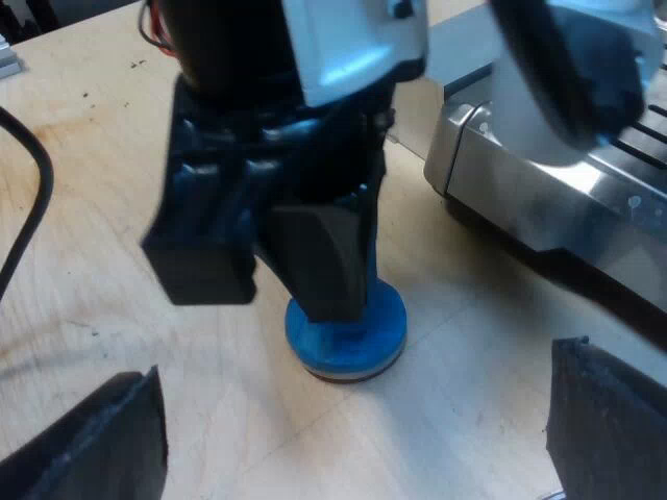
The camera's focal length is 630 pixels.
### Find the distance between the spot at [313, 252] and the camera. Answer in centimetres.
20.1cm.

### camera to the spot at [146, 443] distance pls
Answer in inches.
4.1in.

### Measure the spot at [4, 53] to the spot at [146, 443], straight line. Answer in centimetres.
44.0cm.

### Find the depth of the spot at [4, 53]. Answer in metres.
0.450m.

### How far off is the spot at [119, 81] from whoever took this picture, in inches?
17.2in.

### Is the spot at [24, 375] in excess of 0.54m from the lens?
No.

